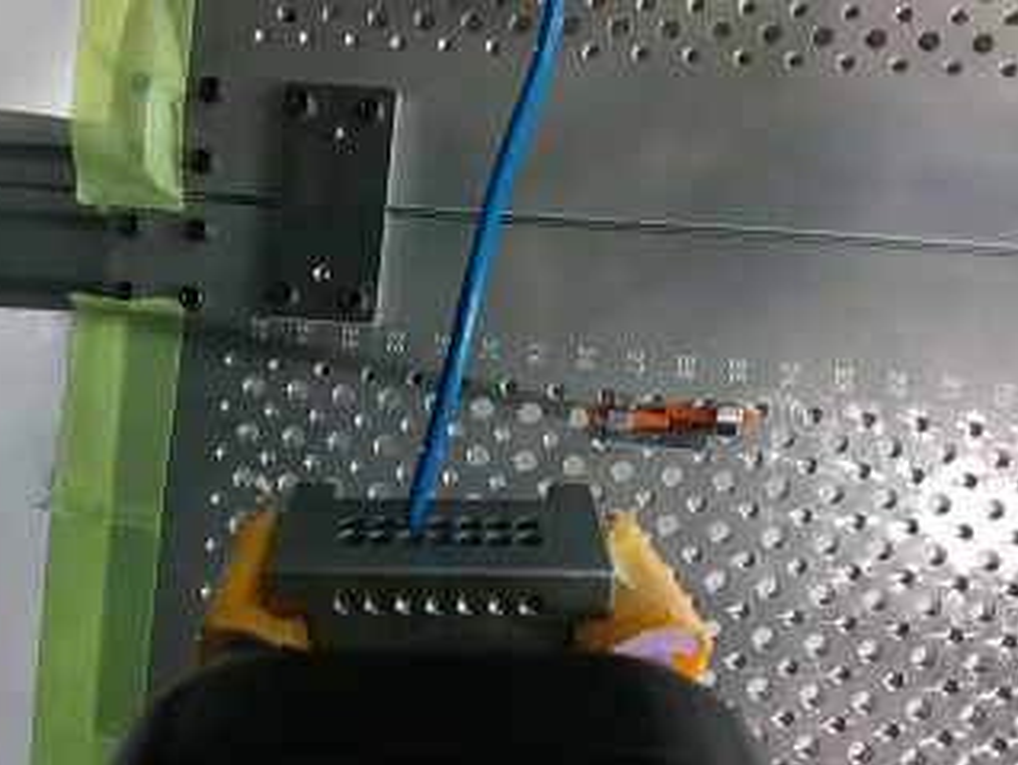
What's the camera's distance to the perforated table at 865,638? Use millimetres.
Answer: 380 mm
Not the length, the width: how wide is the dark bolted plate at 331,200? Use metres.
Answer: 0.050 m
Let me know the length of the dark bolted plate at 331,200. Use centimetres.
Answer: 9.8 cm
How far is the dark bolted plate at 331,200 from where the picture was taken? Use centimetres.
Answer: 40.8 cm
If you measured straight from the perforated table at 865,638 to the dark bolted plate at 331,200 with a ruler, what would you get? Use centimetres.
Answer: 27.9 cm
